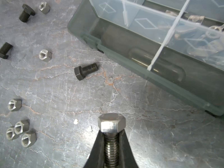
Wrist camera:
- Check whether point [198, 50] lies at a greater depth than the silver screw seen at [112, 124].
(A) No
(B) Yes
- (B) Yes
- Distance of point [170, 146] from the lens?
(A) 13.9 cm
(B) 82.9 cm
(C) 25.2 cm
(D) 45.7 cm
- (A) 13.9 cm
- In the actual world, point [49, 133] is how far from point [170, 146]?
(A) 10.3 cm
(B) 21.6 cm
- (B) 21.6 cm
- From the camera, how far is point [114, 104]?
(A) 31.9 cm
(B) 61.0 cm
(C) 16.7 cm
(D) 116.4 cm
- (C) 16.7 cm
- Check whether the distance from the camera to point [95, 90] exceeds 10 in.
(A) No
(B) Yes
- (A) No
